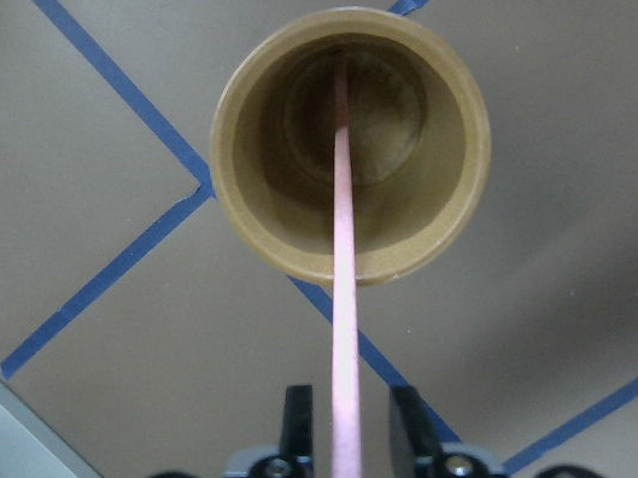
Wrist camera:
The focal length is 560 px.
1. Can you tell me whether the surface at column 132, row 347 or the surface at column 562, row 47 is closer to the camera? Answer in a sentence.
It's the surface at column 562, row 47.
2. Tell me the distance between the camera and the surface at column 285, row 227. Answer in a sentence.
The camera is 19.3 cm from the surface at column 285, row 227.
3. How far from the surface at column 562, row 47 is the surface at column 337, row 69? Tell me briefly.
About 10.9 cm apart.
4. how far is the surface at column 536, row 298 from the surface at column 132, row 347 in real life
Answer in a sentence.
It comes to 23.0 cm.
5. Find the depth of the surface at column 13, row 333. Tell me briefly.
Maybe 33.5 cm.
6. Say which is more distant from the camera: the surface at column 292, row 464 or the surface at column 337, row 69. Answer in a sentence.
The surface at column 337, row 69 is further away.
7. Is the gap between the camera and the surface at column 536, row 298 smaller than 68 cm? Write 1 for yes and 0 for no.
1
